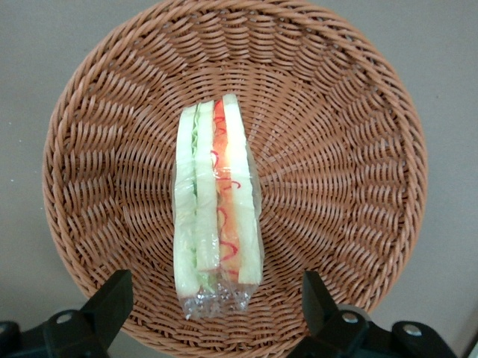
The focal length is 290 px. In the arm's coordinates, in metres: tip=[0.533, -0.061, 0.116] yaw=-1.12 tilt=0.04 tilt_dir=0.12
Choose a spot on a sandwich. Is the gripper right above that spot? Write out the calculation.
Sandwich: pixel (215, 212)
Where the gripper would land: (219, 275)
Gap right in the image ~ -0.002 m
Gap up in the image ~ 0.034 m
Image right, in the arm's axes = (cos(yaw), sin(yaw)) = (cos(-1.12), sin(-1.12)) = (0.436, -0.900)
Image up, in the arm's axes = (-sin(yaw), cos(yaw)) = (0.900, 0.436)
Move = gap right * image right + gap up * image up = -0.002 * (0.436, -0.900) + 0.034 * (0.900, 0.436) = (0.030, 0.017) m
Target = tip + move = (0.533, -0.061) + (0.030, 0.017) = (0.563, -0.044) m
Distance to move = sqrt(0.030**2 + 0.017**2) = 0.034 m
Lined up (within 0.02 m)? 0.034 >= 0.02, so no
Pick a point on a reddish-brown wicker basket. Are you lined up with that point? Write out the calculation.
Reddish-brown wicker basket: pixel (343, 156)
Where the gripper would land: (219, 275)
Gap right in the image ~ 0.106 m
Gap up in the image ~ 0.063 m
Image right, in the arm's axes = (cos(yaw), sin(yaw)) = (cos(-1.12), sin(-1.12)) = (0.436, -0.900)
Image up, in the arm's axes = (-sin(yaw), cos(yaw)) = (0.900, 0.436)
Move = gap right * image right + gap up * image up = 0.106 * (0.436, -0.900) + 0.063 * (0.900, 0.436) = (0.103, -0.068) m
Target = tip + move = (0.533, -0.061) + (0.103, -0.068) = (0.636, -0.129) m
Distance to move = sqrt(0.103**2 + (-0.068)**2) = 0.123 m
Lined up (within 0.02 m)? 0.123 >= 0.02, so no
